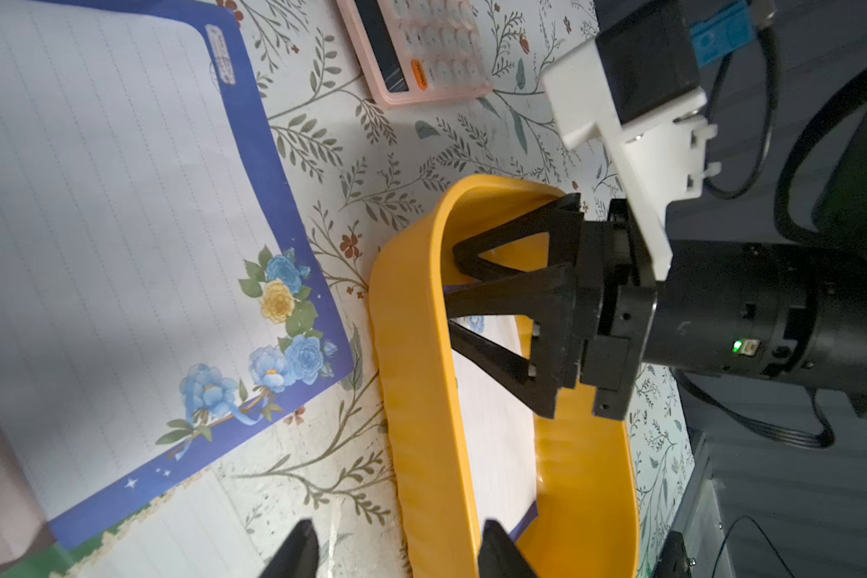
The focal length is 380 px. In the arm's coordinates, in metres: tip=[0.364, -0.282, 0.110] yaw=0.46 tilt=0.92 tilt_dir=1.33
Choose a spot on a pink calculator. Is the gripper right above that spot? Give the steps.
Pink calculator: pixel (413, 30)
Spot straight below the gripper: (257, 480)
Offset right in the picture: about 0.070 m
Offset up in the picture: about 0.239 m
Picture right, in the arm's axes = (cos(yaw), sin(yaw)) = (cos(0.46), sin(0.46)) = (0.896, 0.444)
Picture up, in the arm's axes = (-sin(yaw), cos(yaw)) = (-0.444, 0.896)
Move = offset right * picture right + offset up * picture up = 0.070 * (0.896, 0.444) + 0.239 * (-0.444, 0.896) = (-0.043, 0.245) m
Target = tip + move = (0.364, -0.282) + (-0.043, 0.245) = (0.321, -0.037) m
Distance to move = sqrt((-0.043)^2 + 0.245^2) = 0.249 m
Lined up (within 0.02 m)? 0.249 >= 0.02, so no
